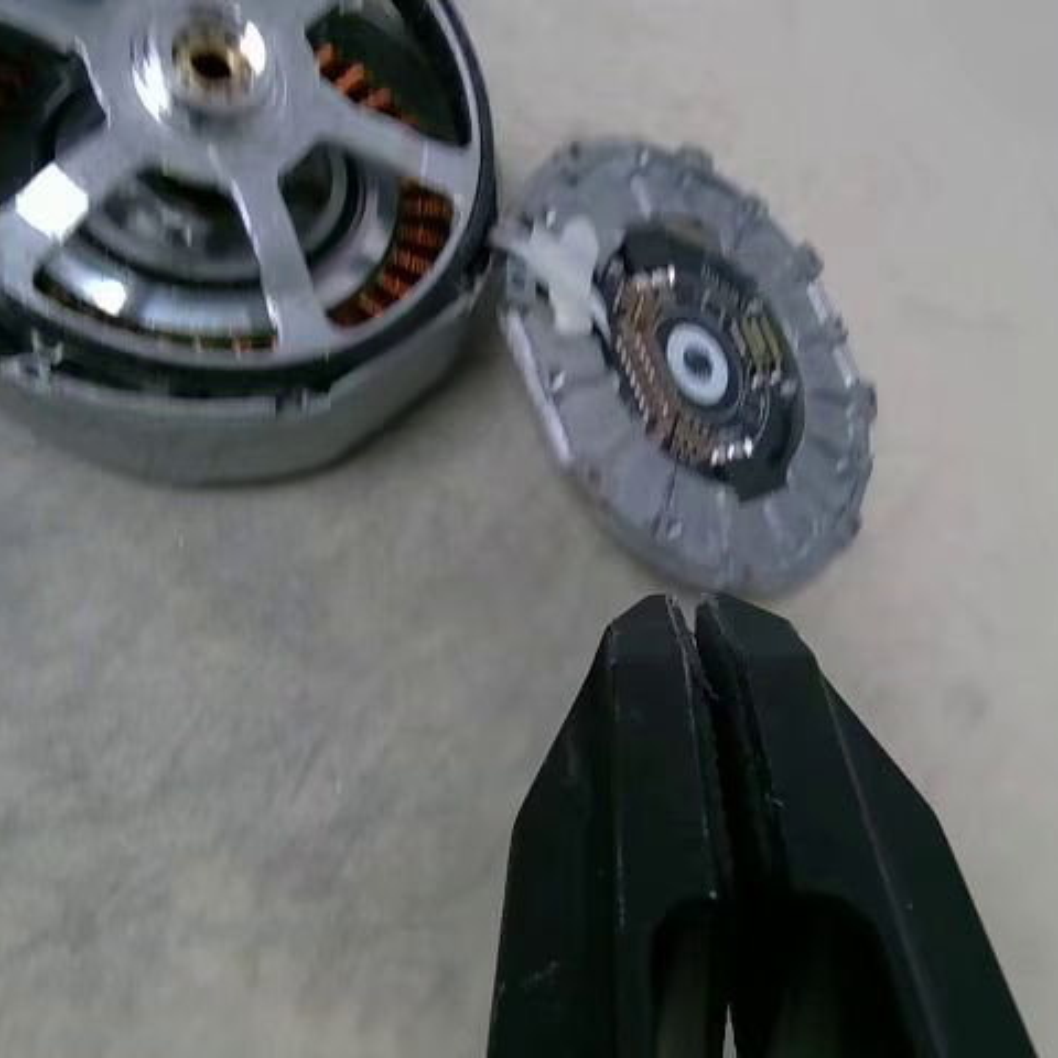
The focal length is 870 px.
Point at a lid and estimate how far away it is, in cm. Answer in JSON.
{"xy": [695, 375], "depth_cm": 15.6}
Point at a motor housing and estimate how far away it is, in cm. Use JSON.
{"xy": [179, 430], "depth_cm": 11.4}
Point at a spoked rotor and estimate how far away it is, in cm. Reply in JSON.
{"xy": [221, 135], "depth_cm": 11.2}
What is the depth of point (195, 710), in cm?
12.3
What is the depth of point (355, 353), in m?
0.12
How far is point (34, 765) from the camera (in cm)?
11.4
